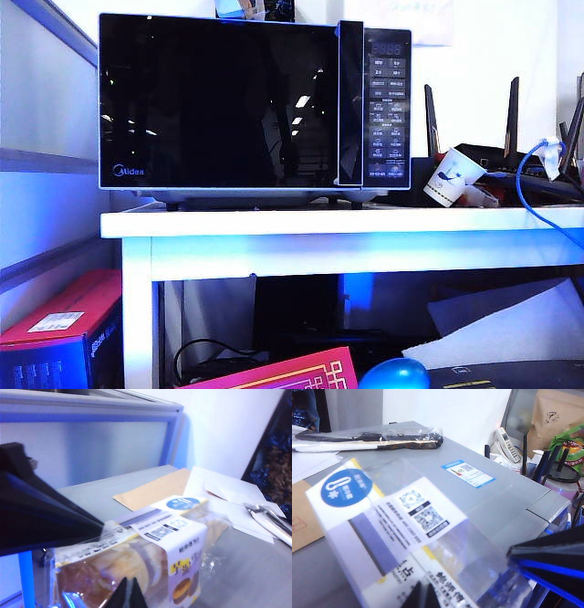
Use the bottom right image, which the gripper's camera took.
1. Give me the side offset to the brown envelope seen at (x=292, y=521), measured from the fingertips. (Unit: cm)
left: 12 centimetres
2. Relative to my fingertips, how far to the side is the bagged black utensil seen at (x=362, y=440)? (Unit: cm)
left: 11 centimetres
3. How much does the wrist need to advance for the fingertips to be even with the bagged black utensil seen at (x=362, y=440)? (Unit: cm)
26 centimetres
